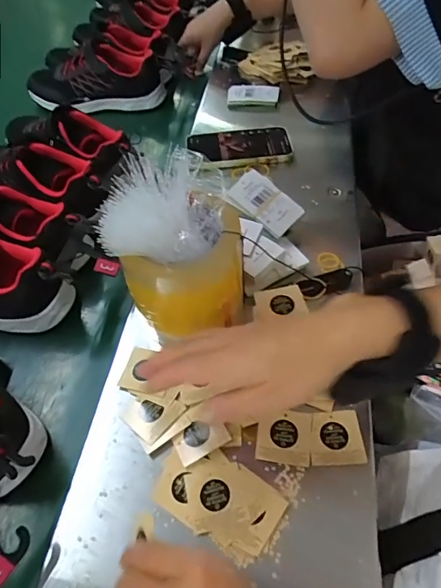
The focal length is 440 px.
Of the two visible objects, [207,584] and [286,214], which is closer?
[207,584]

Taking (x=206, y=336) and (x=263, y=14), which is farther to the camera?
(x=263, y=14)

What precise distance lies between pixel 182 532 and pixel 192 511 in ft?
0.05

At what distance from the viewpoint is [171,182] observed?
0.36 m

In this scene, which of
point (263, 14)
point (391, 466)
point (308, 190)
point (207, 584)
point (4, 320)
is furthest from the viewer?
point (263, 14)

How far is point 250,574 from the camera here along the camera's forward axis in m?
0.31

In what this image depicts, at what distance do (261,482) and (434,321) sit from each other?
0.585 ft

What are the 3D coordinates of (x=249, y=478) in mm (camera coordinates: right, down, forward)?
(23, 146, 346)

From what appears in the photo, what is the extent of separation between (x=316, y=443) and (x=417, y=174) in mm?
513

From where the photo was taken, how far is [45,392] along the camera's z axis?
17.29 inches

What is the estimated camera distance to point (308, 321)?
292 mm

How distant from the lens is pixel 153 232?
1.115 ft

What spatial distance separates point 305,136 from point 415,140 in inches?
7.13

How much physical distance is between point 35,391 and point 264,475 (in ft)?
0.80

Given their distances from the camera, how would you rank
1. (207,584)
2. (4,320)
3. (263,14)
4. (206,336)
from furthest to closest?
(263,14), (4,320), (206,336), (207,584)

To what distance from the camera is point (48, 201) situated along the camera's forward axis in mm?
542

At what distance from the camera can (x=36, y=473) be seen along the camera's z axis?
0.39 meters

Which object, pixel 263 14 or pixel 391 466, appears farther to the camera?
pixel 263 14

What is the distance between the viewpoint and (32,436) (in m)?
0.40

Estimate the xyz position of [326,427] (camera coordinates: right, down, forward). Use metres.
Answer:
(0.090, 0.113, 0.372)

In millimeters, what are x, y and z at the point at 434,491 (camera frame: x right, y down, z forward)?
(170, 156, 348)

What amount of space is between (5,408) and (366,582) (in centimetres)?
30.6

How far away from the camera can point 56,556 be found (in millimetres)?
329
